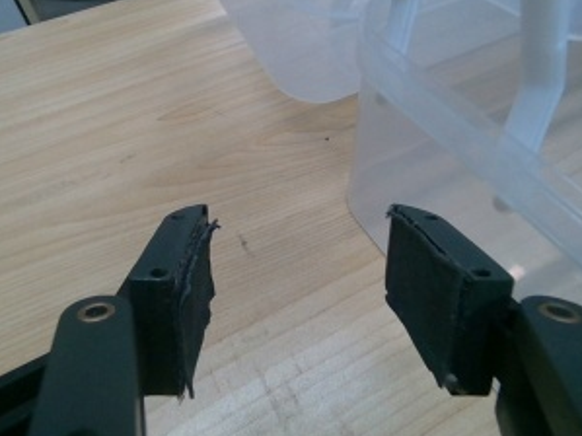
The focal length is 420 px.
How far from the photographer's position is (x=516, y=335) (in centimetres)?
7.1

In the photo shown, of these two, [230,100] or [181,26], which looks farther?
[181,26]

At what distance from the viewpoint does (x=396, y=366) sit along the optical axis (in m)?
0.187

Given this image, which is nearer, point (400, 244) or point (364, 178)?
point (400, 244)

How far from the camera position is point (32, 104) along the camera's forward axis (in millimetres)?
290

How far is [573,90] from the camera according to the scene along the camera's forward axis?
0.975ft

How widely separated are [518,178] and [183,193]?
0.174 metres

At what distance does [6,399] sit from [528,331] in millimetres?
80

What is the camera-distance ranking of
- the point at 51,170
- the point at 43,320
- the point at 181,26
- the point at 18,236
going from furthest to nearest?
the point at 181,26 → the point at 51,170 → the point at 18,236 → the point at 43,320

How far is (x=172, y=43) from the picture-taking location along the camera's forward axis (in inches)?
13.11

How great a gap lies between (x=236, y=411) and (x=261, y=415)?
1.1 cm

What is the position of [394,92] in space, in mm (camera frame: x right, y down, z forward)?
(36, -45, 153)

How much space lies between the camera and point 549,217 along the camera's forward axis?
117 mm

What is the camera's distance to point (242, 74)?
0.309 m

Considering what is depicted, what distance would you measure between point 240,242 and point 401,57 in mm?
121

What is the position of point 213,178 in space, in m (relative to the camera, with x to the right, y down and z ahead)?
(-0.047, -0.024, 0.250)

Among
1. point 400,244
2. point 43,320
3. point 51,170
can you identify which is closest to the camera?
point 400,244

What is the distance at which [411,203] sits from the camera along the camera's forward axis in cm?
18.2

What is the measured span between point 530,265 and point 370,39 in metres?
0.097

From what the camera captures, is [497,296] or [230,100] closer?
[497,296]

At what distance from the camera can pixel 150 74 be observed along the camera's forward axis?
309 mm

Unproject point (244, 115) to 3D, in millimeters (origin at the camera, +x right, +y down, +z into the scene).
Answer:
(-32, -69, 282)

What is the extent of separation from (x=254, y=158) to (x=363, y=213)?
0.078 meters
